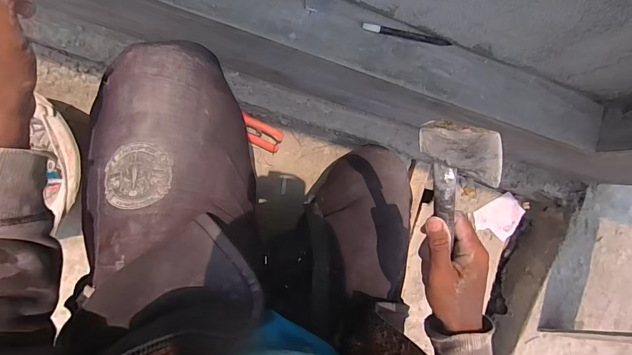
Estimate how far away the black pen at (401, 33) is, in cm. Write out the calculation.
Edges: (361, 25), (452, 45)
Physical size across the view ≈ 12.9 cm
Apparent size = √((452 - 361)² + (45 - 25)²) = 93 px
Focal length ≈ 350 px
Distance from the camera = focal length · physical size / apparent size = 350 · 12.9 / 93 = 48.5 cm
